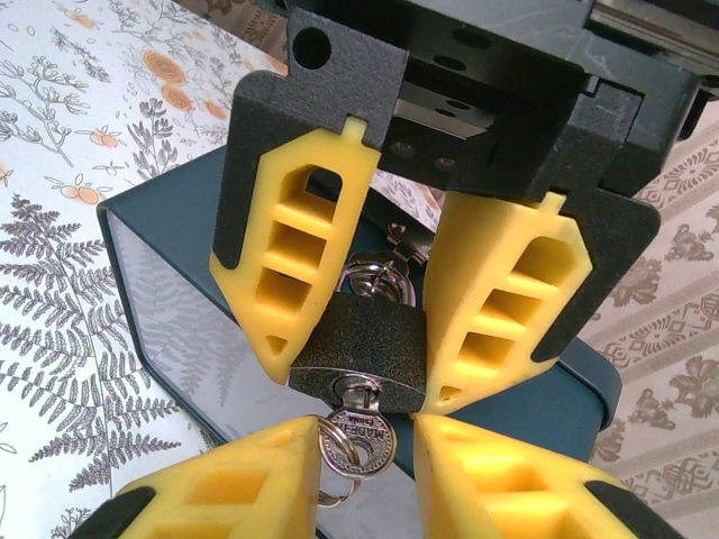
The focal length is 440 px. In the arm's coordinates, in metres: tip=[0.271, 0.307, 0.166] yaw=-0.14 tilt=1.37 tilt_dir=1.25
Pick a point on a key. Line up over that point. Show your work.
Key: pixel (361, 420)
Where the gripper would land: (352, 445)
Gap right in the picture ≈ 0.000 m
Gap up in the picture ≈ 0.004 m
Picture right, in the arm's axes = (cos(yaw), sin(yaw)) = (cos(-0.14), sin(-0.14)) = (0.990, -0.140)
Picture up, in the arm's axes = (-sin(yaw), cos(yaw)) = (0.140, 0.990)
Move = gap right × picture right + gap up × picture up = 0.000 × (0.990, -0.140) + 0.004 × (0.140, 0.990) = (0.001, 0.004) m
Goal = tip + move = (0.271, 0.307) + (0.001, 0.004) = (0.272, 0.311) m
Length of the move = √(0.001² + 0.004²) = 0.004 m
Lined up before moving (within 0.02 m)? 0.004 < 0.02, so yes
